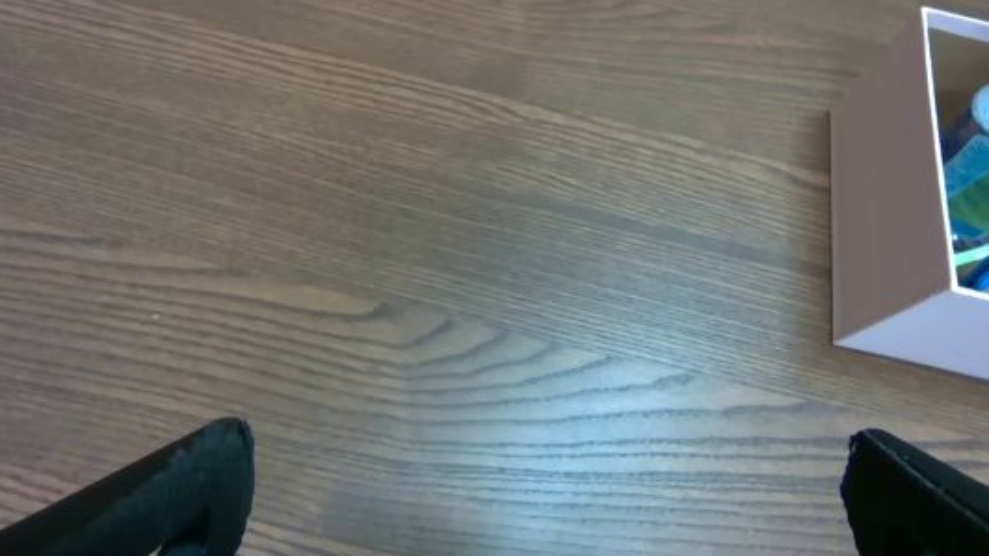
1. How far must the end effector move forward until its tips are level with the box at (909, 317)?
19 cm in the pointing direction.
2. do i go right to grab the box at (909, 317)? Reply YES or NO.
YES
